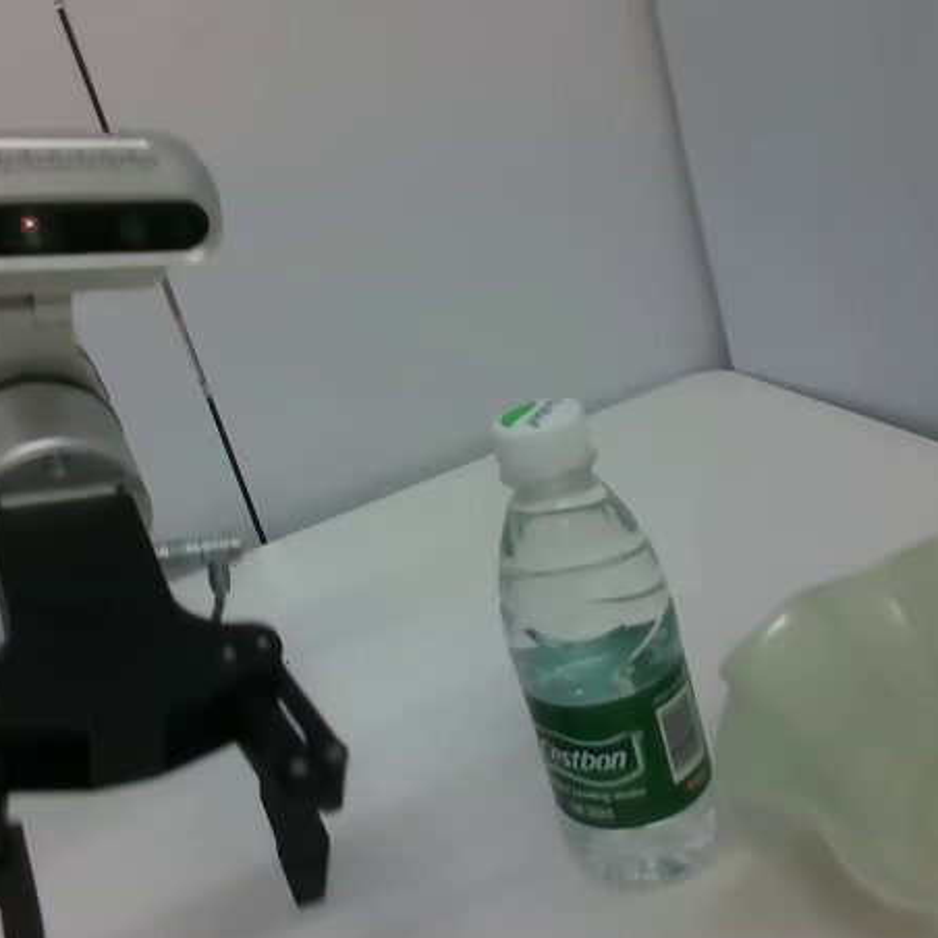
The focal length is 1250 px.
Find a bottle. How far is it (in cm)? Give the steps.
Location: (607, 665)
Endpoints: (527, 403), (663, 880)
Apparent size = sqrt((663 - 527)^2 + (880 - 403)^2) = 496 px
True size ≈ 18.0 cm
Depth = focal length * true size / apparent size = 1250 * 18.0 / 496 = 45.4 cm
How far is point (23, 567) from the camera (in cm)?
36.9
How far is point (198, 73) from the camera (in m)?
0.763
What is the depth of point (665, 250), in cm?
88.3
